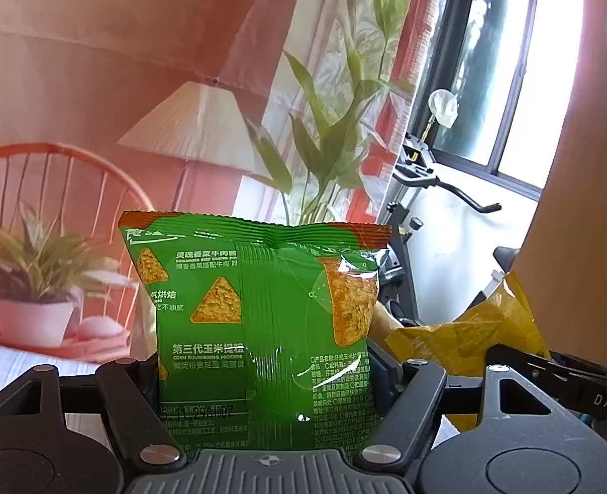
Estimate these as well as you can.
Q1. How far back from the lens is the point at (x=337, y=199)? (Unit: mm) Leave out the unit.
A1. 775

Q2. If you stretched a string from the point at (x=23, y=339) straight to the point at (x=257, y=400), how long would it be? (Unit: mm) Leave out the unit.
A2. 578

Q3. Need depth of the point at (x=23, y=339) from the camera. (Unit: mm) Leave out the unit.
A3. 470

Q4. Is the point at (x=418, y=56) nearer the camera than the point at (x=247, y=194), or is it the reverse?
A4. point at (x=247, y=194)

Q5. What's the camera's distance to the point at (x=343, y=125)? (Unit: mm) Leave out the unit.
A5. 707

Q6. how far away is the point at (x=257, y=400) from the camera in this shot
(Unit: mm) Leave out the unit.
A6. 102

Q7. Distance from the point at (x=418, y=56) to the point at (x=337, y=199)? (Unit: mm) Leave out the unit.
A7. 396

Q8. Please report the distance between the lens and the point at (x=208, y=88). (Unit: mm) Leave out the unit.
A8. 518

